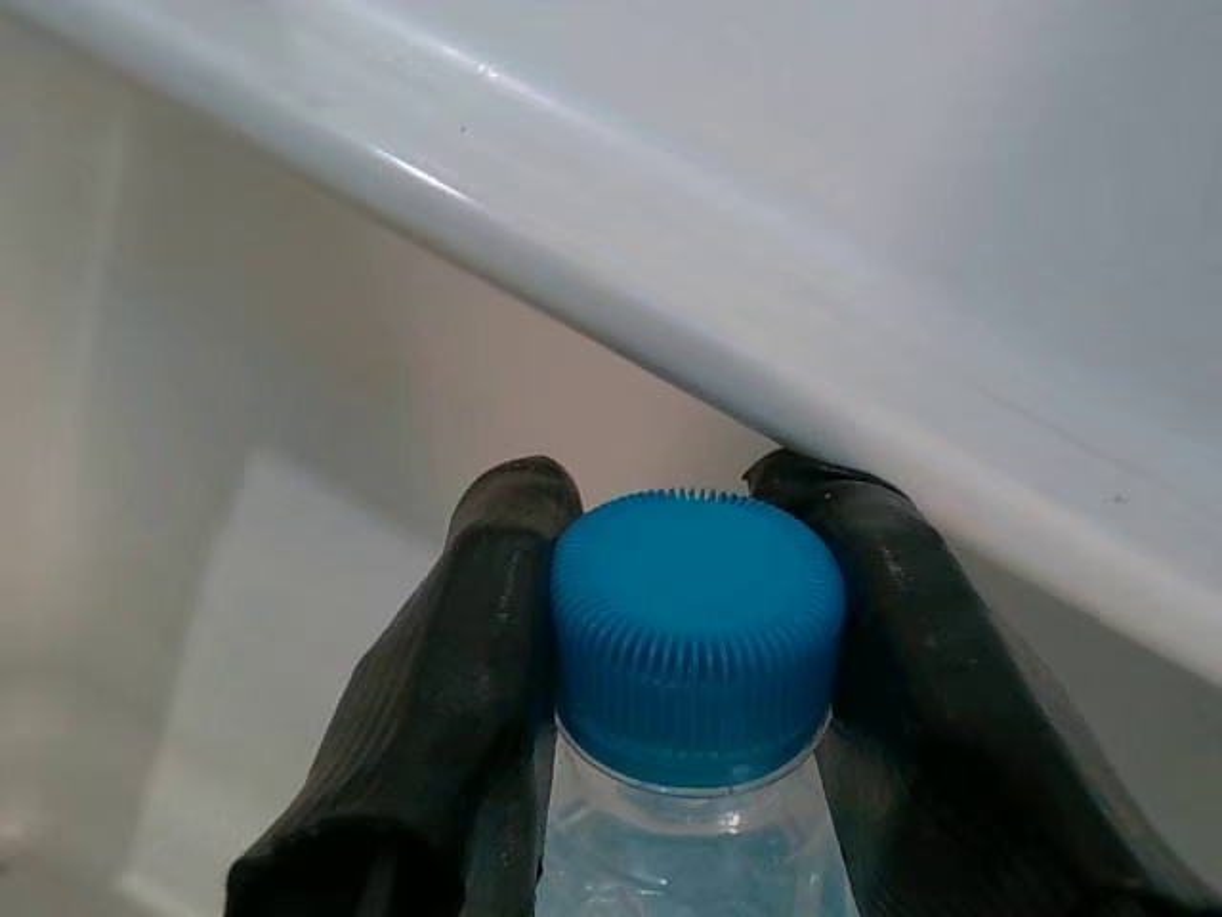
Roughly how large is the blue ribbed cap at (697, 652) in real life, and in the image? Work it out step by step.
True span ≈ 2.8 cm
Edge pixels: (697, 493), (697, 786)
Apparent span = 786 - 493 = 293 px
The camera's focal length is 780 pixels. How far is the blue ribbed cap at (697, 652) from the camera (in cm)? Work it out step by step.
Depth = focal length × true span / apparent span = 780 × 2.8 / 293 = 7.5 cm
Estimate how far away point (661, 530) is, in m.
0.079
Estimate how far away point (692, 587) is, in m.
0.072
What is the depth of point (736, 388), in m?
0.083
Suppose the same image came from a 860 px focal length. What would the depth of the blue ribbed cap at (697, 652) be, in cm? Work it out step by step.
Depth = focal length × true span / apparent span = 860 × 2.8 / 293 = 8.2 cm
